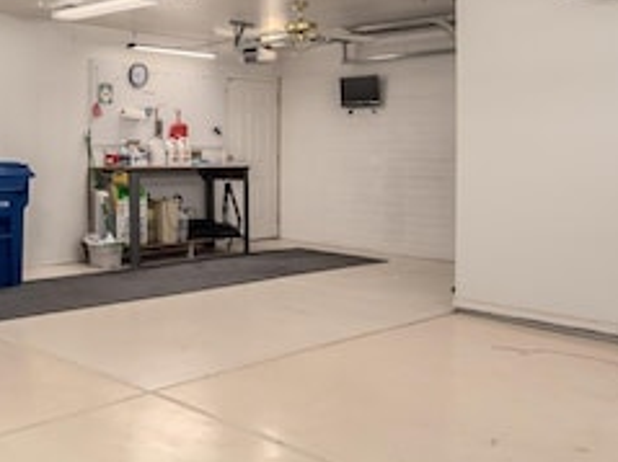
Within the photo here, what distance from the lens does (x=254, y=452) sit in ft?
9.95

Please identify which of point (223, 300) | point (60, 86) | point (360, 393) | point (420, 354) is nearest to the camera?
point (360, 393)

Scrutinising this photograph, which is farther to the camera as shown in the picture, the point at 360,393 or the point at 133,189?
the point at 133,189

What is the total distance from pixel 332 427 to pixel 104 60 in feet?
18.1

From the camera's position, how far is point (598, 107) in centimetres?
534

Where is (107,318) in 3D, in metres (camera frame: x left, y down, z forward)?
(1.44, 0.62, 5.08)

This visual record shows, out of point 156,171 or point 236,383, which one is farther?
point 156,171

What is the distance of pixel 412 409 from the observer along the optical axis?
12.2ft

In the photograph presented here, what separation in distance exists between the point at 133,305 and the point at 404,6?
3889 mm

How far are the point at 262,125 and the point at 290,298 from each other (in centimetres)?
400

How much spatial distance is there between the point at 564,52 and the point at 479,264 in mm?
1616

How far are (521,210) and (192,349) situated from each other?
105 inches

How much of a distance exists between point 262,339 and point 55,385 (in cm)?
153

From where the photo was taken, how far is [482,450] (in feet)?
10.8

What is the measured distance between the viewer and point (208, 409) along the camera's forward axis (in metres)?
3.47

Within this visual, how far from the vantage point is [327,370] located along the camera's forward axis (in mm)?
4230

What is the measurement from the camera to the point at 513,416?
3.76 m

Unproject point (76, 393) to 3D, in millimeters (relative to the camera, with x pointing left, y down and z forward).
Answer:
(1146, 796, 3520)

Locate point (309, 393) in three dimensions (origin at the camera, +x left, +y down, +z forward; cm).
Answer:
(4, 79, 381)

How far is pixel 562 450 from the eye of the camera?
340 cm

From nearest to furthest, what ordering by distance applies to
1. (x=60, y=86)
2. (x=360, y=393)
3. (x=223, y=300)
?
(x=360, y=393)
(x=223, y=300)
(x=60, y=86)

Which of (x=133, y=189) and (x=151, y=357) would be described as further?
(x=133, y=189)

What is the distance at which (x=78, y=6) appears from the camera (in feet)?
18.8
